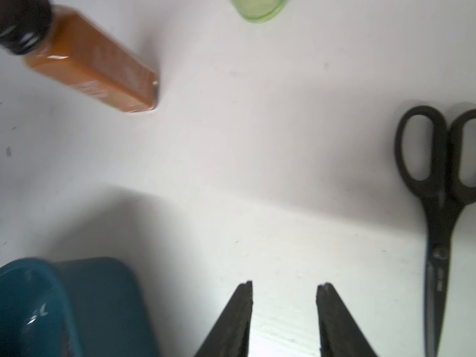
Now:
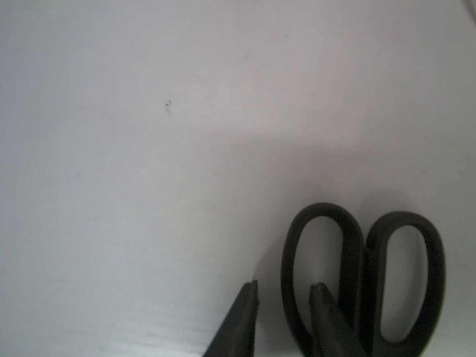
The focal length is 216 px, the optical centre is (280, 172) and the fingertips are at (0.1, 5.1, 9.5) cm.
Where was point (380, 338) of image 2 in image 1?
[459, 182]
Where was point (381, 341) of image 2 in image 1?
[460, 184]
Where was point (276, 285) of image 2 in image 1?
[391, 156]
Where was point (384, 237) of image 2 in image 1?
[460, 123]
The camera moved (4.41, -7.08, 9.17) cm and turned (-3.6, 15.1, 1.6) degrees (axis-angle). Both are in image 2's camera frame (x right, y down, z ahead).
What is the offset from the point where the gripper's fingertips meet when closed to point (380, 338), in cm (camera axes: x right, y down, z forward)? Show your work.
In image 1: (459, 182)
Lens distortion: small
With the camera's turn undone = (459, 182) rotated by (3.6, -15.1, -1.6) degrees = (379, 164)
Disparity in y = 164 − 338 = -174 px
Pixels from centre = 164 − 172 = -8 px
Depth = (focal length × move down − pixels from centre × move ahead) / disparity = (216 × (-7.08) − (-8) × 9.17) / (-174) = (-1529.28 − (-73.36)) / (-174) = -1455.92 / (-174) = 8.4 cm
Right of the camera ≈ 3.9 cm
Down from the camera ≈ 6.0 cm
From the fingertips = (right, down, depth) − fingertips = (3.9, 6.0, 8.4) − (0.1, 5.1, 9.5) = (3.8, 0.9, -1.1) cm
If I closed now, would that point be between the fingertips? maybe
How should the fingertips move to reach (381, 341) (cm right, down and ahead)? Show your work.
In image 1: (460, 184)
Lens distortion: small
With the camera's turn undone = (460, 184) rotated by (3.6, -15.1, -1.6) degrees = (379, 166)
Disparity in y = 166 − 341 = -175 px
Pixels from centre = 166 − 172 = -6 px
Depth = (focal length × move down − pixels from centre × move ahead) / disparity = (216 × (-7.08) − (-6) × 9.17) / (-175) = (-1529.28 − (-55.02)) / (-175) = -1474.26 / (-175) = 8.4 cm
Right of the camera ≈ 4.0 cm
Down from the camera ≈ 6.2 cm
From the fingertips = (right, down, depth) − fingertips = (4.0, 6.2, 8.4) − (0.1, 5.1, 9.5) = (3.9, 1.1, -1.1) cm
If I closed now, would that point be between the fingertips? maybe
